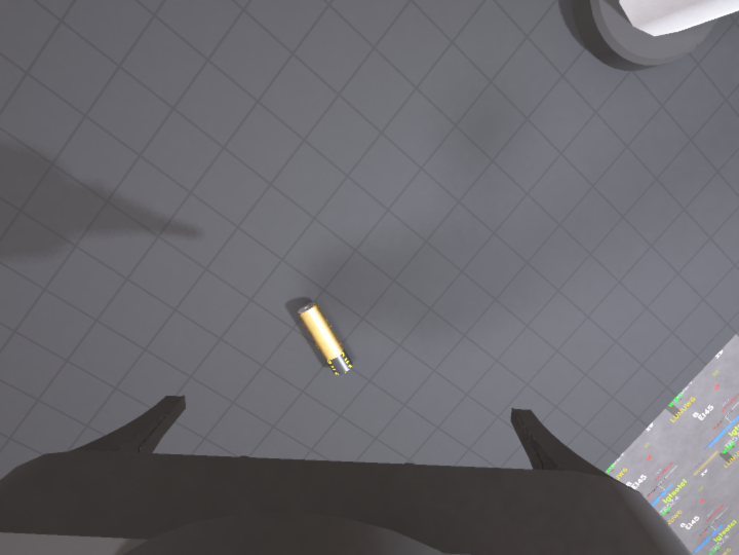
[INFO] wrist image vertical delta from the gripper axis to the spot at column 45, row 221: 0.047 metres up
[INFO] sensor-to-battery distance: 0.279 metres
[INFO] the spot at column 435, row 308 forward separation from the jaw tips along the gripper's axis: 0.156 metres
[INFO] the spot at column 73, row 326 distance from fingertips: 0.214 metres
[INFO] remaining end effector advance to the spot at column 45, row 221: 0.115 metres
